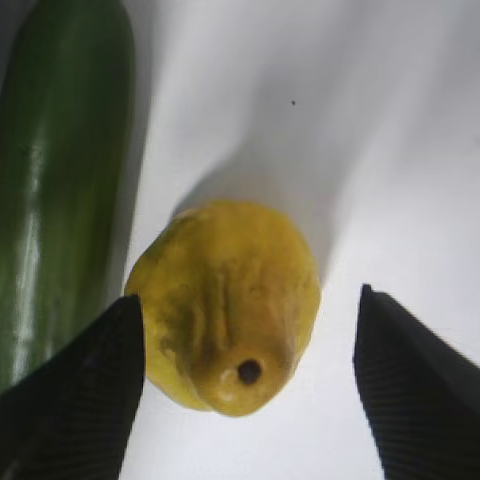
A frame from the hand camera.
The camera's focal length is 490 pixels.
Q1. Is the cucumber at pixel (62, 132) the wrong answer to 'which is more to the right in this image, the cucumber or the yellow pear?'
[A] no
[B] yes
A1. B

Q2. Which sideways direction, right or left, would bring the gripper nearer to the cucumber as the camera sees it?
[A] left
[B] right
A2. A

